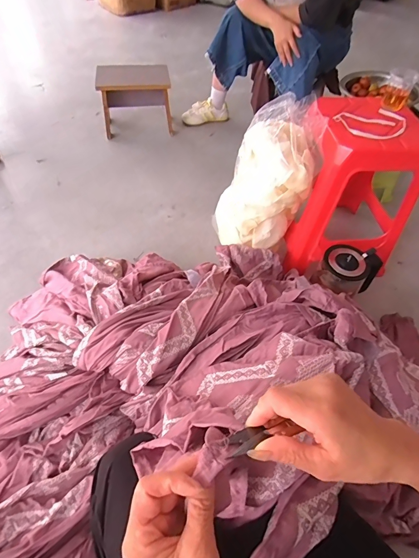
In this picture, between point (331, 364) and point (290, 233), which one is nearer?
point (331, 364)

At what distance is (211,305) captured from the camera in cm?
69.5

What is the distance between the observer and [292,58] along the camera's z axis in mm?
1188

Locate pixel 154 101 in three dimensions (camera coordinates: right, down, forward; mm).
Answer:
(-224, -729, 1399)

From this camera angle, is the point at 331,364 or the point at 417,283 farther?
the point at 417,283

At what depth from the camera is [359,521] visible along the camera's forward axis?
0.459 m

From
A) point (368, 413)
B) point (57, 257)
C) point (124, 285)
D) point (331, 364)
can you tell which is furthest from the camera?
point (57, 257)

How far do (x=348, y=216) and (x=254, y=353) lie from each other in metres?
0.911

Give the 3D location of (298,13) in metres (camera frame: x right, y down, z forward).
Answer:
(0.305, -0.912, 1.171)

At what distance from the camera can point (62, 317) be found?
0.737m

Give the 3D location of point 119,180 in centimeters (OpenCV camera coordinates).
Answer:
(-33.8, -37.4, 128.6)

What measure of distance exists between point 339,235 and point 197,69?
1426mm

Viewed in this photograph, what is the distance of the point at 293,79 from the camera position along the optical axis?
1229mm

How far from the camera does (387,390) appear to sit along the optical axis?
1.890 feet

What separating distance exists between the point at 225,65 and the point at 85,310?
3.876ft

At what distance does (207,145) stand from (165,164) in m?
0.270

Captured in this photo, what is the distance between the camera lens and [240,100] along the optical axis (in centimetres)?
167.6

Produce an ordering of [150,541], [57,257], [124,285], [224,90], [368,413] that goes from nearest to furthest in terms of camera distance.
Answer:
[150,541]
[368,413]
[124,285]
[57,257]
[224,90]

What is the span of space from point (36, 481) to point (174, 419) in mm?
292

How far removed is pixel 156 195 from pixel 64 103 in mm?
863

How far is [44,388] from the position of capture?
0.624 metres

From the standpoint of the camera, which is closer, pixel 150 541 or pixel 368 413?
pixel 150 541

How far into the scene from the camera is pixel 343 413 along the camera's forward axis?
0.801ft
